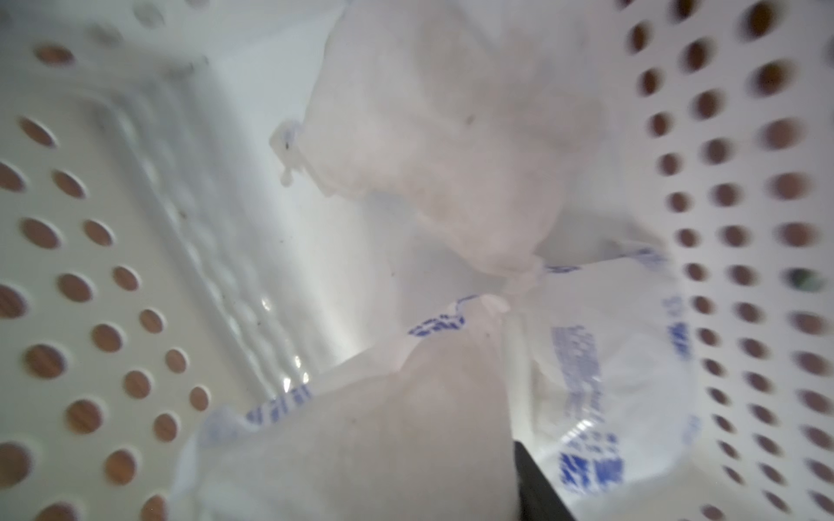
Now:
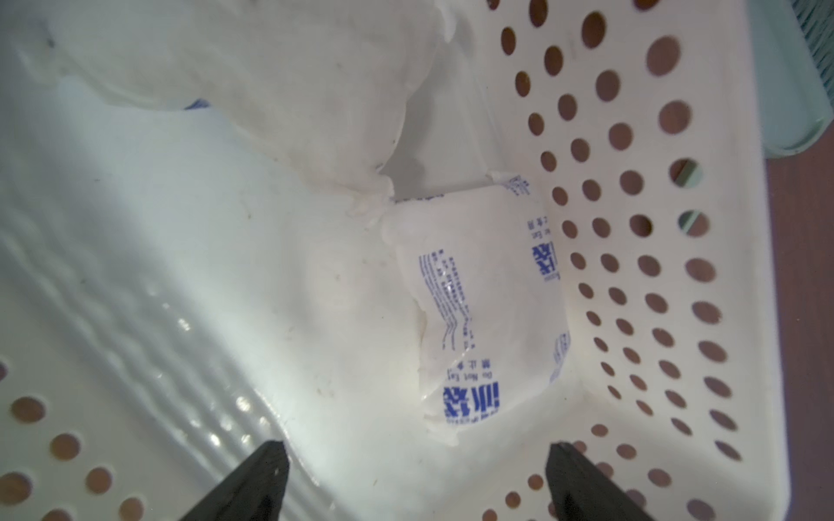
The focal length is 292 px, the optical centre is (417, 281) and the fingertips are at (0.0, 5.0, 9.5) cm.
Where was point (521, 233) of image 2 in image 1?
[655, 309]
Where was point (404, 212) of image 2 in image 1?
[546, 286]
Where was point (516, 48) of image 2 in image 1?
[672, 132]
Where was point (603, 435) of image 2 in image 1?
[716, 518]
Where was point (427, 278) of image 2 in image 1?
[558, 348]
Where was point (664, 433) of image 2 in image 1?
out of view
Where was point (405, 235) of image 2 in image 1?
[543, 307]
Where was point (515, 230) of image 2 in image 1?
[648, 304]
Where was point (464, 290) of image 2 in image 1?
[600, 366]
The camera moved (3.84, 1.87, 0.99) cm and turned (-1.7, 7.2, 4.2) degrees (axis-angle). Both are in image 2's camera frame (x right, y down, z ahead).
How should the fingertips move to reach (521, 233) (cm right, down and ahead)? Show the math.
Match in image 1: (655, 309)
Lens distortion: small
With the camera's turn undone = (655, 309) rotated by (1.7, -7.2, -4.2) degrees = (600, 284)
Disparity in x = 600 - 521 = 79 px
Pixels from centre = 600 - 417 = 183 px
Depth = (focal length * move right - pixels from centre * move ahead) / disparity = (292 * 3.84 - 183 * 0.99) / 79 = (1121.28 - 181.17) / 79 = 940.11 / 79 = 11.9 cm
Right of the camera: about 4.3 cm
Down from the camera: about -1.8 cm
From the fingertips = (right, down, depth) - fingertips = (4.3, -1.8, 11.9) - (0.0, 5.0, 9.5) = (4.3, -6.8, 2.4) cm
Between the fingers? no
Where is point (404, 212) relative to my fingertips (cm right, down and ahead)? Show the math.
Match in image 1: (546, 286)
Lens distortion: small
With the camera's turn undone = (546, 286) rotated by (1.7, -7.2, -4.2) degrees = (504, 270)
Disparity in x = 504 - 404 = 100 px
Pixels from centre = 504 - 417 = 87 px
Depth = (focal length * move right - pixels from centre * move ahead) / disparity = (292 * 3.84 - 87 * 0.99) / 100 = (1121.28 - 86.13) / 100 = 1035.15 / 100 = 10.4 cm
Right of the camera = (x - centre x) * depth / focal length = (404 - 417) * 10.4 / 292 = -0.5 cm
Down from the camera = (y - centre y) * depth / focal length = (212 - 281) * 10.4 / 292 = -2.5 cm
From the fingertips = (right, down, depth) - fingertips = (-0.5, -2.5, 10.4) - (0.0, 5.0, 9.5) = (-0.5, -7.5, 0.9) cm
Between the fingers? no
